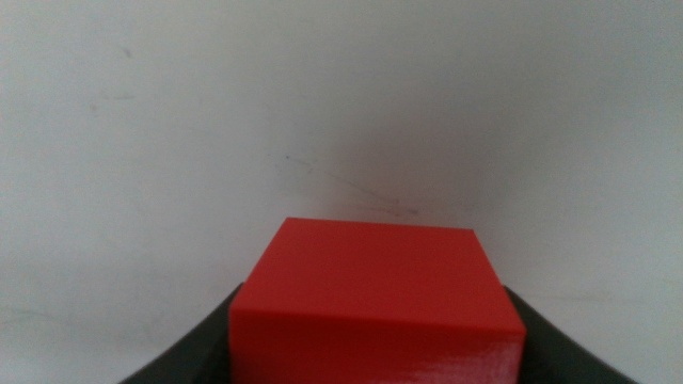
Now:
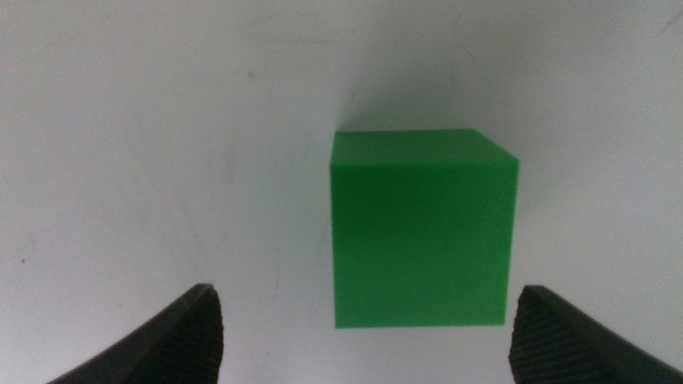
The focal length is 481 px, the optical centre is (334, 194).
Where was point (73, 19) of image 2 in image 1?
out of view
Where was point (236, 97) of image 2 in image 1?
out of view
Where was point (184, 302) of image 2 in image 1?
on the gripper
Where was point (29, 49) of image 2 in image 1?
out of view
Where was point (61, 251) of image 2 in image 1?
out of view
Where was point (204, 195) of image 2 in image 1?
out of view
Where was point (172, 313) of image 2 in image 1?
on the gripper
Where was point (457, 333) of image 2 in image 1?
out of view
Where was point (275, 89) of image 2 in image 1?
out of view
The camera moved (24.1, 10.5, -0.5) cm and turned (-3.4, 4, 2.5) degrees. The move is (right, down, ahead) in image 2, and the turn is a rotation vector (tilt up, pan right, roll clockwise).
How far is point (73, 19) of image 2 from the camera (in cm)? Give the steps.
In image 1: out of view, so can't triangulate
Depth by eye ≈ 15.5 cm
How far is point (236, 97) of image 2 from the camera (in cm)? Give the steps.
In image 1: out of view, so can't triangulate
Depth by eye ≈ 16.4 cm
